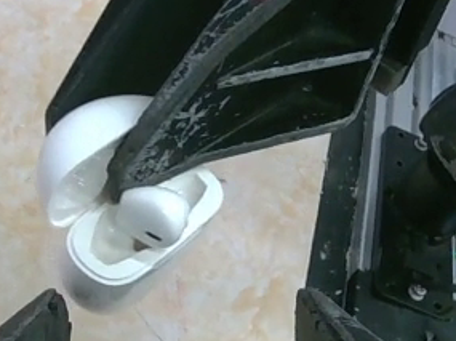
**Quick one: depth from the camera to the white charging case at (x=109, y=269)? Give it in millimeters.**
141 mm

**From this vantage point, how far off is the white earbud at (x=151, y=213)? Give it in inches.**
5.6 in

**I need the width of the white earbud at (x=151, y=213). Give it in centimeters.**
1.6 cm

